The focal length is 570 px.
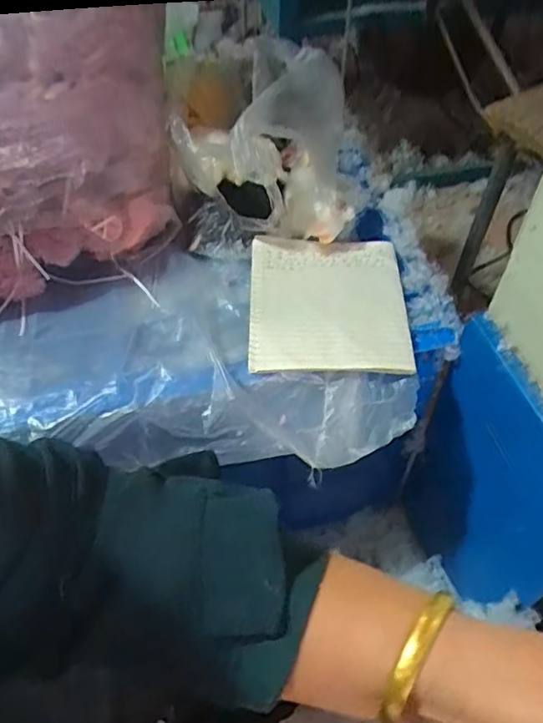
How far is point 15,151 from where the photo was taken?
549 mm

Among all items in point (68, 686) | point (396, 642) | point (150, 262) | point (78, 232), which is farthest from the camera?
point (150, 262)

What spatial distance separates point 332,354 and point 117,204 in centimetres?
31.1

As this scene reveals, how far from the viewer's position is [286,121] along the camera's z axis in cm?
70.8

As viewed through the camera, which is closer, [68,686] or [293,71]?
[68,686]

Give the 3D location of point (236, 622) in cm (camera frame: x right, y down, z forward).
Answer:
(-1.5, 11.1, 24.4)

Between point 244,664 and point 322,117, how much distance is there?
66.0 centimetres

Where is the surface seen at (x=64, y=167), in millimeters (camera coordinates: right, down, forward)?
(-216, -203, 598)

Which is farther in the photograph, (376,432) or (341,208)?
(341,208)

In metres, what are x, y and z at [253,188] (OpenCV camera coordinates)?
(-0.021, -0.199, 0.656)

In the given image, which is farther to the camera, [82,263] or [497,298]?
[82,263]

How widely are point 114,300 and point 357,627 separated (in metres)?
0.504

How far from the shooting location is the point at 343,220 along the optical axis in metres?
0.686

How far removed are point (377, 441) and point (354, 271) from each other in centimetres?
20.6

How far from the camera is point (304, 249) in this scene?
0.692m

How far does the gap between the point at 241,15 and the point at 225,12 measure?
0.466 ft

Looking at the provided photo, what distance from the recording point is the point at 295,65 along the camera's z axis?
2.519ft

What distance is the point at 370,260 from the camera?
679 mm

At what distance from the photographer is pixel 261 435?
0.590 m

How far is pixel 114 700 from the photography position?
391 mm

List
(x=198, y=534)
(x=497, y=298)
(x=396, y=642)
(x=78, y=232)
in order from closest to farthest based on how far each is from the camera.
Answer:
1. (x=396, y=642)
2. (x=198, y=534)
3. (x=497, y=298)
4. (x=78, y=232)

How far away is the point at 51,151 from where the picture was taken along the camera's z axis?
595 millimetres

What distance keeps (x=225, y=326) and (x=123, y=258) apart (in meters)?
0.170
